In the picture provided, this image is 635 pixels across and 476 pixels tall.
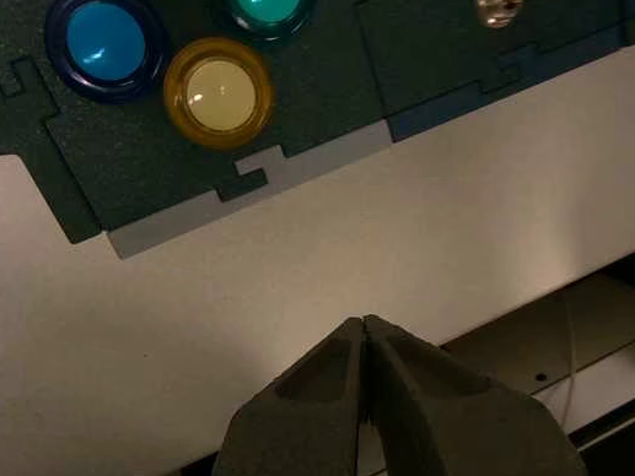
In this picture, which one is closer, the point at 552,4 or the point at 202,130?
the point at 202,130

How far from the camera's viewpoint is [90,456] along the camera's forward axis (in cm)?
28.6

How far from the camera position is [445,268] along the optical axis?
0.311 metres

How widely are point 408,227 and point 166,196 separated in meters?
0.160

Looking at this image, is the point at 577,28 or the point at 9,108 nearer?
the point at 9,108

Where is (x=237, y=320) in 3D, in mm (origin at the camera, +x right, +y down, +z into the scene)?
(-42, 45, 286)

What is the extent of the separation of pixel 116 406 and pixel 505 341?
377 mm

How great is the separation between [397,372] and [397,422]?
0.011m

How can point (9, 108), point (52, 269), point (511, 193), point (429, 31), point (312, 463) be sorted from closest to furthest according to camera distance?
point (312, 463), point (9, 108), point (429, 31), point (52, 269), point (511, 193)

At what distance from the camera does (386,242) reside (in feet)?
0.969

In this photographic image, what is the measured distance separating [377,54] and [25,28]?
103 mm

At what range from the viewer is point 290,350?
0.299 metres

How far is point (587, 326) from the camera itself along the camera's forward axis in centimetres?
50.7

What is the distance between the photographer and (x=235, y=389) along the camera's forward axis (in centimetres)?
29.7

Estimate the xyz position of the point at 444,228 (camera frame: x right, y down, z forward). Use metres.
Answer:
(0.072, -0.005, 0.302)

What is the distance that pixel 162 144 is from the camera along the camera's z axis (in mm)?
165

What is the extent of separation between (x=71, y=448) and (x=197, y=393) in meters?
0.071

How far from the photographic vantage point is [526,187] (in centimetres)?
30.9

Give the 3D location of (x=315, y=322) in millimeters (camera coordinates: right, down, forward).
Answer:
(-1, 47, 298)

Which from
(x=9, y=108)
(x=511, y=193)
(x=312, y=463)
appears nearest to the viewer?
(x=312, y=463)

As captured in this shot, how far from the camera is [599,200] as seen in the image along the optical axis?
32.6 centimetres

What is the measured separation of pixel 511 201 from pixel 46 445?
11.36 inches

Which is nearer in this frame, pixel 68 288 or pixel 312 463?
pixel 312 463
